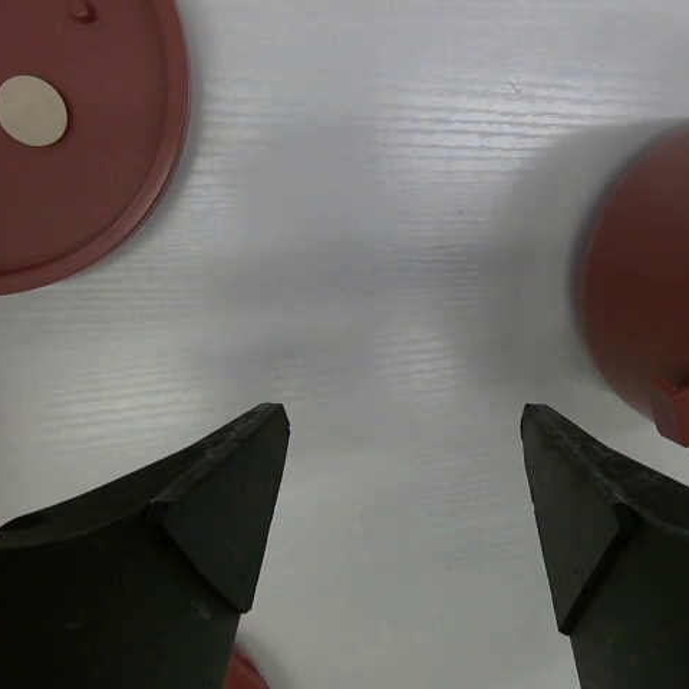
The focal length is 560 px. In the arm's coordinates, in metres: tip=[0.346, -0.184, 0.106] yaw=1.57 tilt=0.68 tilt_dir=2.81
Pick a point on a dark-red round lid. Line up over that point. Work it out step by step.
Dark-red round lid: at (49, 207)
Going straight down, the gripper lands at: (354, 337)
Gap right in the picture ≈ -0.103 m
Gap up in the picture ≈ 0.054 m
Picture right, in the arm's axes = (cos(yaw), sin(yaw)) = (cos(1.57), sin(1.57)) = (0.001, 1.000)
Picture up, in the arm's axes = (-sin(yaw), cos(yaw)) = (-1.000, 0.001)
Move = gap right × picture right + gap up × picture up = -0.103 × (0.001, 1.000) + 0.054 × (-1.000, 0.001) = (-0.054, -0.103) m
New position = tip + move = (0.346, -0.184) + (-0.054, -0.103) = (0.292, -0.287) m
Length of the move = √((-0.054)² + (-0.103)²) = 0.116 m
Lined up already (within 0.02 m)? 0.116 ≥ 0.02, so no
